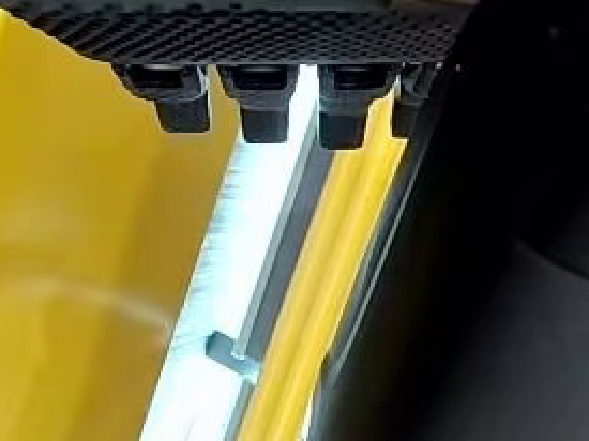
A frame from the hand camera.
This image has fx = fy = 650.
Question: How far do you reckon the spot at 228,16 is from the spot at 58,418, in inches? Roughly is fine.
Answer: That's roughly 29 inches.

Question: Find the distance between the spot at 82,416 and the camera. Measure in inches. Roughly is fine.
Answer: About 30 inches.

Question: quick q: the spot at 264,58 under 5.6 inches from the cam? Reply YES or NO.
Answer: YES

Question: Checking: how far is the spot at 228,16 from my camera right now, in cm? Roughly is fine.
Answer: The depth is 8 centimetres.

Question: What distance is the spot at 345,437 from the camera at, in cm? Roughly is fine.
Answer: The camera is 7 centimetres from the spot at 345,437.

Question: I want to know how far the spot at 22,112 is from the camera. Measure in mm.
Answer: Roughly 536 millimetres from the viewpoint.

